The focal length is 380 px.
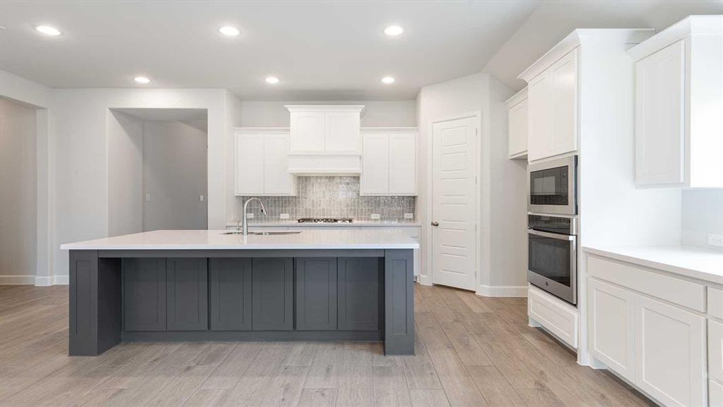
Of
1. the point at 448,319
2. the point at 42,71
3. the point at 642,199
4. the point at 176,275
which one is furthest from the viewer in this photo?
the point at 42,71

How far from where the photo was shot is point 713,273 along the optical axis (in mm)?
1668

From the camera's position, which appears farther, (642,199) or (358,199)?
(358,199)

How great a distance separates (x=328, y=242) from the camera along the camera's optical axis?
2828mm

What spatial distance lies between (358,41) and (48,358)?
12.2ft

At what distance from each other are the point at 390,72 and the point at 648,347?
377cm

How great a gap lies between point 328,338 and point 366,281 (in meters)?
0.58

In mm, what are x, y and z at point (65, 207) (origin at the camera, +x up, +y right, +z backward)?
(-61, -4125, -5227)

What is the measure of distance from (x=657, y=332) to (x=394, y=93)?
14.5 feet

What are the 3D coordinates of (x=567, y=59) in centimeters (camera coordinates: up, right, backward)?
(106, 151, -275)

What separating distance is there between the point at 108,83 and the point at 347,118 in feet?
10.6

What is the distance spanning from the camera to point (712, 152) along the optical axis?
2.13 meters

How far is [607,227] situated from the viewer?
262cm

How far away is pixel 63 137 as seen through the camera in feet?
17.1

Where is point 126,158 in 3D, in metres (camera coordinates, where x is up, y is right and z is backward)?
(0.68, -3.53, -5.64)

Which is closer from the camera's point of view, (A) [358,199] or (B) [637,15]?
(B) [637,15]

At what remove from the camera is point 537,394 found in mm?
2270

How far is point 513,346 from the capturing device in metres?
3.01

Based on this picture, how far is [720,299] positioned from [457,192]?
3.28 m

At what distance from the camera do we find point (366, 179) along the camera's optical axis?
5.59 meters

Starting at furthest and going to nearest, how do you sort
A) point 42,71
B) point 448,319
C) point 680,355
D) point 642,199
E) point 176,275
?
point 42,71 → point 448,319 → point 176,275 → point 642,199 → point 680,355

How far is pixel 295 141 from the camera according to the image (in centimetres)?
532

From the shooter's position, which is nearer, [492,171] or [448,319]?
[448,319]
